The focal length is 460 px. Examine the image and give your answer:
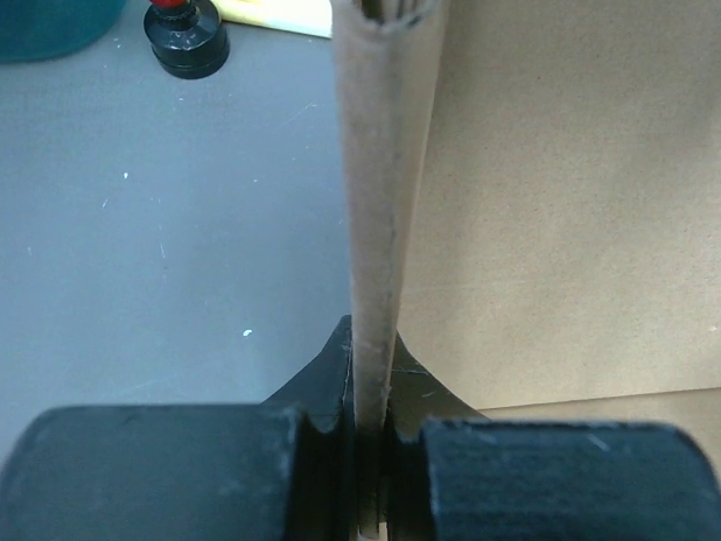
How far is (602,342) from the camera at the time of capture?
193 millimetres

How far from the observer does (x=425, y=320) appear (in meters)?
0.190

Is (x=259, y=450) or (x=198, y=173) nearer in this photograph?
(x=259, y=450)

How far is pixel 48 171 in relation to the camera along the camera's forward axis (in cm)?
23.6

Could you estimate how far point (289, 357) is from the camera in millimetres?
210

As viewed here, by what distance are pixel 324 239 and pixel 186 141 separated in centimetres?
9.3

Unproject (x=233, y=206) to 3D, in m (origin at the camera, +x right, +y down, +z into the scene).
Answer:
(-0.064, -0.032, 0.231)

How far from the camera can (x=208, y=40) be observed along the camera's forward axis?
23.8 centimetres

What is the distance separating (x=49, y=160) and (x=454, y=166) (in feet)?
0.699

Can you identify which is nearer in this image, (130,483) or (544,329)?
(130,483)

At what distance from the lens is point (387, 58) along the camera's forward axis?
43 mm

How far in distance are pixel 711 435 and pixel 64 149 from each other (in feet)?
1.121

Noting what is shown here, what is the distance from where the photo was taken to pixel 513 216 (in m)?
0.166

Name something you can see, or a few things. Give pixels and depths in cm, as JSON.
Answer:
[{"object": "small red-capped black bottle", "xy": [184, 35], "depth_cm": 23.4}]

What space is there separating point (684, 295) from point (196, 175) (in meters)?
0.231

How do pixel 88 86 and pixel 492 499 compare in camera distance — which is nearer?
pixel 492 499

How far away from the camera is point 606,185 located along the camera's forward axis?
0.159m

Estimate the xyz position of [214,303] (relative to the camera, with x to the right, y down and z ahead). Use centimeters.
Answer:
(-6.9, 1.6, 21.7)
